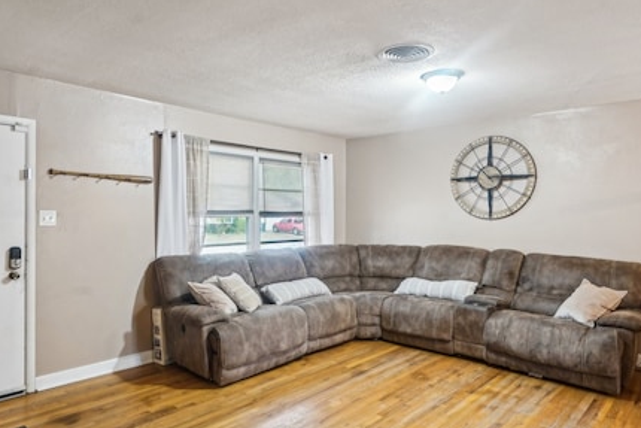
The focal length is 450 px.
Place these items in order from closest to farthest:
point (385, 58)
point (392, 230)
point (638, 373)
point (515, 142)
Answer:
point (385, 58)
point (638, 373)
point (515, 142)
point (392, 230)

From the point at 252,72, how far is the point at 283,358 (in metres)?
2.38

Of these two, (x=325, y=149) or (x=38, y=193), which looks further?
(x=325, y=149)

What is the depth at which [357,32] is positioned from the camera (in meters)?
2.50

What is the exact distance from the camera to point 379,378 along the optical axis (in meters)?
3.65

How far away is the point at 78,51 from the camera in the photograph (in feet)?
9.06

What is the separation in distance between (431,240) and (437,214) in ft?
1.09

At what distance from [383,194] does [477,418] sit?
328cm

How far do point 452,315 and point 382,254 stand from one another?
143 cm

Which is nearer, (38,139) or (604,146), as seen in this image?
(38,139)

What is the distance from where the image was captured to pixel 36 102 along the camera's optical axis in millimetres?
3295

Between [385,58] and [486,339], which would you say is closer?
[385,58]

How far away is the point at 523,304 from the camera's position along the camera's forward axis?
429cm

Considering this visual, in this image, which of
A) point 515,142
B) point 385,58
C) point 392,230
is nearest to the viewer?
point 385,58

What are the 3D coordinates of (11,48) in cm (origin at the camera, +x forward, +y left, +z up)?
(269, 191, 102)

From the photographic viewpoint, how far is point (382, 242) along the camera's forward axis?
587 centimetres

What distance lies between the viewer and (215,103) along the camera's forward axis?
13.4 ft

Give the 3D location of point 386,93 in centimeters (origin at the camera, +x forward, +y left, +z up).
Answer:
(378, -55, 102)

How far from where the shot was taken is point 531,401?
3246mm

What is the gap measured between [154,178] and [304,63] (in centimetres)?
187

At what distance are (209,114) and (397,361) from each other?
117 inches

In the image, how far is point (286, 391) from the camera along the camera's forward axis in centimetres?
336

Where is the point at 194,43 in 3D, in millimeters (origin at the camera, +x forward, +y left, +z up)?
(2658, 761, 1024)
